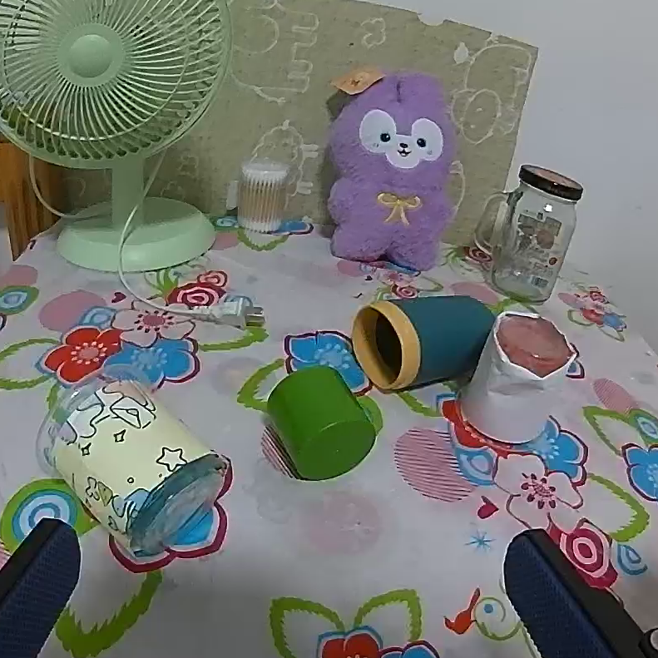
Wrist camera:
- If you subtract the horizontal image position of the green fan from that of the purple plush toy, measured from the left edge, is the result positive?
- yes
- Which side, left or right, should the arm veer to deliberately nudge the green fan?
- left
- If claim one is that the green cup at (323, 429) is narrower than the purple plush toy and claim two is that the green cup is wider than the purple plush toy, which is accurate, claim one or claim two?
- claim one
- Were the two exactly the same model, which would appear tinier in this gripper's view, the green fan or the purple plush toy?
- the purple plush toy
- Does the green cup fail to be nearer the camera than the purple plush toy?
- no
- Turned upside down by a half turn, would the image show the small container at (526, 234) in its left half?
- yes
